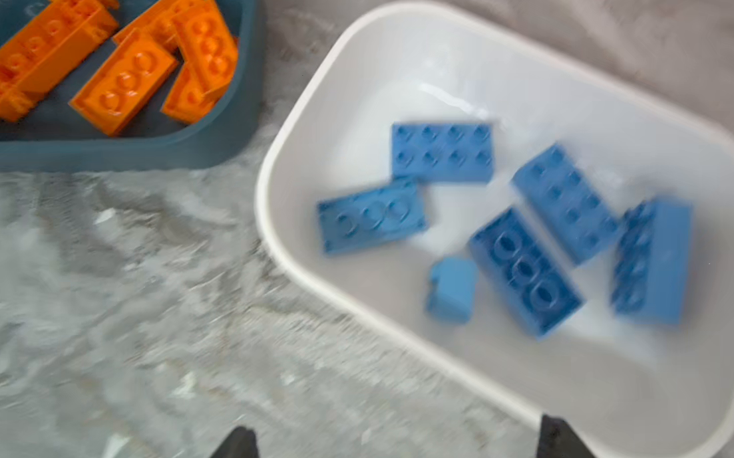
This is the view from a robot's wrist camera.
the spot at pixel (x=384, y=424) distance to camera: 26.1 cm
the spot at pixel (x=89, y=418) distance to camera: 27.7 cm
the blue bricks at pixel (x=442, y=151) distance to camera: 26.9 cm
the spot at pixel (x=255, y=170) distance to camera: 30.2 cm
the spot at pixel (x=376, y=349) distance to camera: 27.1 cm
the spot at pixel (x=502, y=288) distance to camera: 24.8 cm
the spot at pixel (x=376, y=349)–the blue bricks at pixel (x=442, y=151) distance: 11.8 cm
